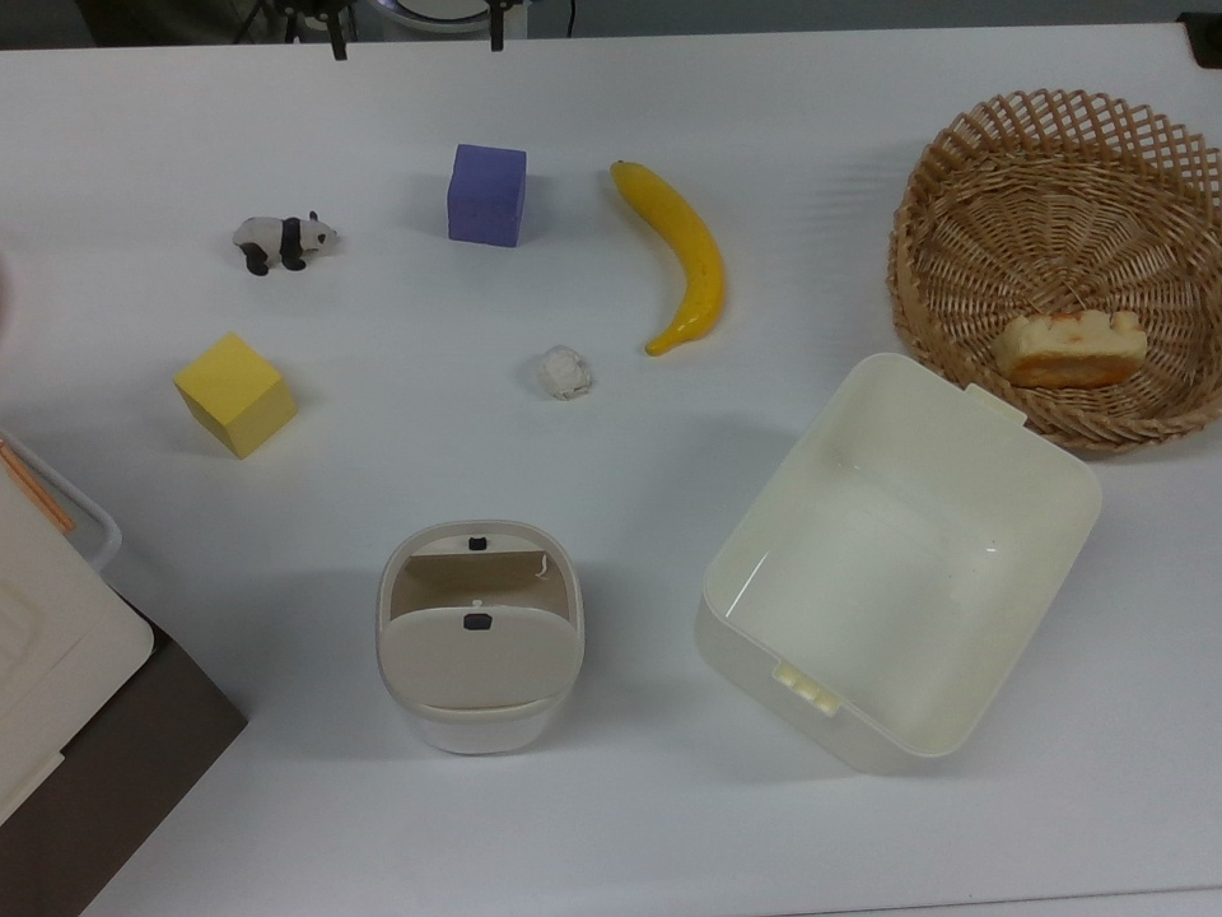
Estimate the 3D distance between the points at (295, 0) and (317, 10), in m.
0.014
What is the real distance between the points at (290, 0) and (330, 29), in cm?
3.2
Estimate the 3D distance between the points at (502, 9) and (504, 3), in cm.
0.6
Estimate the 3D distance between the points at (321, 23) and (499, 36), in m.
0.103
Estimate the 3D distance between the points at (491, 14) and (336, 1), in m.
0.087
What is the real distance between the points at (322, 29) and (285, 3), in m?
0.035
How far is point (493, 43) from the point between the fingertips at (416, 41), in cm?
4.7
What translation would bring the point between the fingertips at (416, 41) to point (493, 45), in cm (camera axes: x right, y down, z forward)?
4.6, 0.5, -0.8
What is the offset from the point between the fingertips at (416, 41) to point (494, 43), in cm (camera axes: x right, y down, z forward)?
4.7, 0.4, -0.8
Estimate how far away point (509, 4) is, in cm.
63.8
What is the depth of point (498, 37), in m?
0.666
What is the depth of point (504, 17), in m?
0.657
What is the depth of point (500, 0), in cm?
63.4
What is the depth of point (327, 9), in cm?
62.9
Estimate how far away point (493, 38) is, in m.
0.668
